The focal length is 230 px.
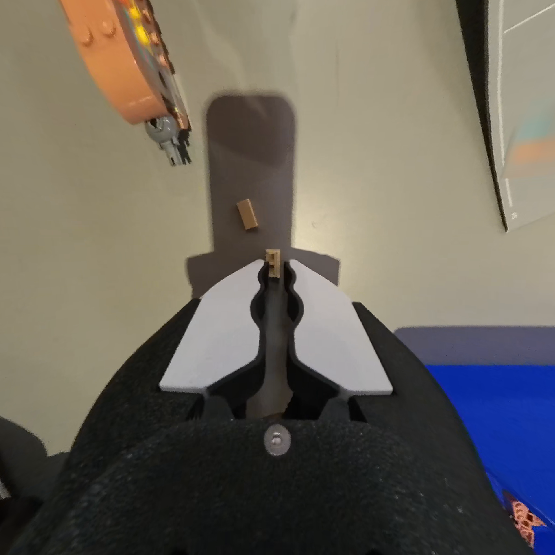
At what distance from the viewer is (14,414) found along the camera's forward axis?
180 millimetres

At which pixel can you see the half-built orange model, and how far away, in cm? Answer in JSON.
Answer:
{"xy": [126, 60], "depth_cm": 7.8}

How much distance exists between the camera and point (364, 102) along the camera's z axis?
0.400 feet

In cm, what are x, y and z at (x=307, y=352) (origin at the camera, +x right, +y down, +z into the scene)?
(0.9, 2.4, 7.4)

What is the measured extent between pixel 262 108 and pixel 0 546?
13.75 inches

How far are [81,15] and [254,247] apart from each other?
0.350 ft

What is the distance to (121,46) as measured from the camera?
0.076 meters

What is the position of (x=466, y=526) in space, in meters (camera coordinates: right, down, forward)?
(0.032, 0.043, 0.040)

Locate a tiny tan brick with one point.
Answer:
[274, 260]

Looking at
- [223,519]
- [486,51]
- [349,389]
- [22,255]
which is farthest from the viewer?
[22,255]

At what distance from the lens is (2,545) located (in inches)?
6.73

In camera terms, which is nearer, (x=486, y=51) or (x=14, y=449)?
(x=486, y=51)

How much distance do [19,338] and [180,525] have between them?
203 mm

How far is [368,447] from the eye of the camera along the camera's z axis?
1.94 inches

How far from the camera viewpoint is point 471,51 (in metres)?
0.115

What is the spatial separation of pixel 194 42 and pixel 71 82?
6.6 centimetres

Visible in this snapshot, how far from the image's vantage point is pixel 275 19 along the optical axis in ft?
0.366

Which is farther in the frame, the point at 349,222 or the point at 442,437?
the point at 349,222

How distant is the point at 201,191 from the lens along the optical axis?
0.442ft
